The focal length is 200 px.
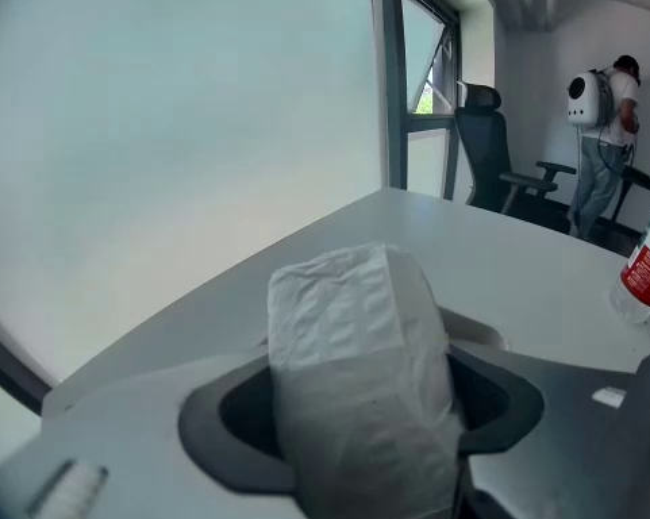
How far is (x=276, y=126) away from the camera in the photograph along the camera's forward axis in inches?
22.82

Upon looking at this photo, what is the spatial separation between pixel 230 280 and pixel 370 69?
3.166 feet

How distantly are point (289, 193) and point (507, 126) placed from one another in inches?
94.51

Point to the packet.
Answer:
(356, 376)

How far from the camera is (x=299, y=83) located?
1.791ft

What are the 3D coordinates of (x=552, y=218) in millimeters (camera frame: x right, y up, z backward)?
(1186, 202, -656)

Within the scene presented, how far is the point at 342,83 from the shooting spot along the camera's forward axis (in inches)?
24.66

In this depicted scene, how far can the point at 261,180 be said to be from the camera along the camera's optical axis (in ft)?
2.084

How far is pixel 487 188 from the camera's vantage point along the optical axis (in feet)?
2.689

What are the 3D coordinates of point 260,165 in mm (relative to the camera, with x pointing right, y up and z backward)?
(-213, 291, -610)

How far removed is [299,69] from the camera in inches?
20.54

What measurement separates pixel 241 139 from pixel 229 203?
19.1 centimetres

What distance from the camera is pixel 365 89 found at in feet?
2.277

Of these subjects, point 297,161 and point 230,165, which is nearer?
point 230,165

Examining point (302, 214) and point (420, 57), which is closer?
point (302, 214)

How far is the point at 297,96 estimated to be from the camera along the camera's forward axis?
568mm

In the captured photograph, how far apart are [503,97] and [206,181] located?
2620 millimetres

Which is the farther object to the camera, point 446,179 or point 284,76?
point 446,179
